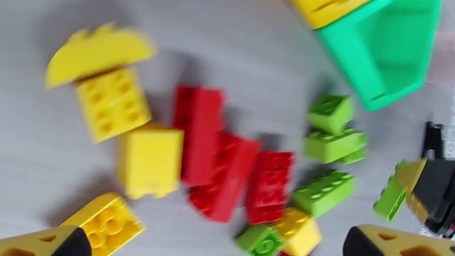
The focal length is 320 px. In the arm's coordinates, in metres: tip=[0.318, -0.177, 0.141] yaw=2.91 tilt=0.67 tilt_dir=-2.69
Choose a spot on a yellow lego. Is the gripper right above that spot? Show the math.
Yellow lego: pixel (106, 219)
Going straight down, the gripper lands at: (106, 159)
Error right in the picture: about -0.008 m
Error up in the picture: about -0.035 m
Picture right, in the arm's axes = (cos(yaw), sin(yaw)) = (cos(2.91), sin(2.91)) = (-0.973, 0.230)
Picture up, in the arm's axes = (-sin(yaw), cos(yaw)) = (-0.230, -0.973)
Move = error right * picture right + error up * picture up = -0.008 * (-0.973, 0.230) + (-0.035) * (-0.230, -0.973) = (0.016, 0.032) m
Target = tip + move = (0.318, -0.177) + (0.016, 0.032) = (0.334, -0.145) m
Length of the move = sqrt(0.016^2 + 0.032^2) = 0.036 m
Lined up (within 0.02 m)? 0.036 >= 0.02, so no
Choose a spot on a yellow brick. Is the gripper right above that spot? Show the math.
Yellow brick: pixel (298, 227)
Going straight down, the gripper lands at: (106, 159)
Error right in the picture: about 0.159 m
Error up in the picture: about -0.082 m
Picture right, in the arm's axes = (cos(yaw), sin(yaw)) = (cos(2.91), sin(2.91)) = (-0.973, 0.230)
Picture up, in the arm's axes = (-sin(yaw), cos(yaw)) = (-0.230, -0.973)
Move = error right * picture right + error up * picture up = 0.159 * (-0.973, 0.230) + (-0.082) * (-0.230, -0.973) = (-0.136, 0.116) m
Target = tip + move = (0.318, -0.177) + (-0.136, 0.116) = (0.182, -0.061) m
Length of the move = sqrt((-0.136)^2 + 0.116^2) = 0.179 m
Lined up (within 0.02 m)? 0.179 >= 0.02, so no
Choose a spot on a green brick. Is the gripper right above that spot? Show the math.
Green brick: pixel (327, 190)
Going straight down, the gripper lands at: (106, 159)
Error right in the picture: about 0.196 m
Error up in the picture: about -0.053 m
Picture right, in the arm's axes = (cos(yaw), sin(yaw)) = (cos(2.91), sin(2.91)) = (-0.973, 0.230)
Picture up, in the arm's axes = (-sin(yaw), cos(yaw)) = (-0.230, -0.973)
Move = error right * picture right + error up * picture up = 0.196 * (-0.973, 0.230) + (-0.053) * (-0.230, -0.973) = (-0.179, 0.097) m
Target = tip + move = (0.318, -0.177) + (-0.179, 0.097) = (0.139, -0.080) m
Length of the move = sqrt((-0.179)^2 + 0.097^2) = 0.204 m
Lined up (within 0.02 m)? 0.204 >= 0.02, so no
